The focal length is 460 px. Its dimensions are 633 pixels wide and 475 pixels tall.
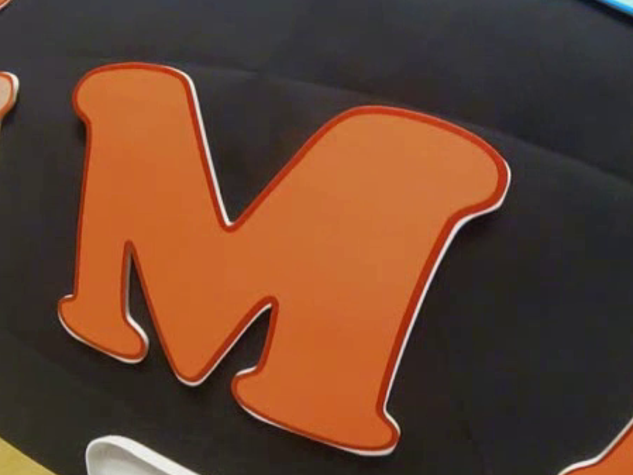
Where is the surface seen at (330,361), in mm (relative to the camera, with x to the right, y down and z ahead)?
(9, 101, 313)

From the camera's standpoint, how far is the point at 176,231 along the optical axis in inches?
12.97

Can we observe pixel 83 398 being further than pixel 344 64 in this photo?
Yes

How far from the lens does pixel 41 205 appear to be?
0.377 metres

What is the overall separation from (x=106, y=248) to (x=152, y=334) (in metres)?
0.093

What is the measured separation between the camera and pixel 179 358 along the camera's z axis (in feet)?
1.172

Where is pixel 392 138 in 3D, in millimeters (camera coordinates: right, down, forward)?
(46, -71, 275)

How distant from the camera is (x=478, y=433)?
0.299 metres

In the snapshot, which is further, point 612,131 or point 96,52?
point 96,52

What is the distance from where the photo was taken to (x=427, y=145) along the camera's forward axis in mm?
270

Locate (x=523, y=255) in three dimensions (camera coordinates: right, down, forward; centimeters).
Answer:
(13.2, 1.0, 26.8)

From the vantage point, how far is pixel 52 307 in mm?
403

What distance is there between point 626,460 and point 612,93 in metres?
0.323

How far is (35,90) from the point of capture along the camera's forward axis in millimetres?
357

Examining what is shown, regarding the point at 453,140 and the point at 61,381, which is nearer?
the point at 453,140

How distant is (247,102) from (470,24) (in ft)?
0.525

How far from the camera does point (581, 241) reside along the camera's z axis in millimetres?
255

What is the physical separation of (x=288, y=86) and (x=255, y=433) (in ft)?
1.043

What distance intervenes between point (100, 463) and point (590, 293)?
0.311 metres

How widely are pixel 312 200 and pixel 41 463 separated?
0.660 metres

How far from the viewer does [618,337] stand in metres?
0.255
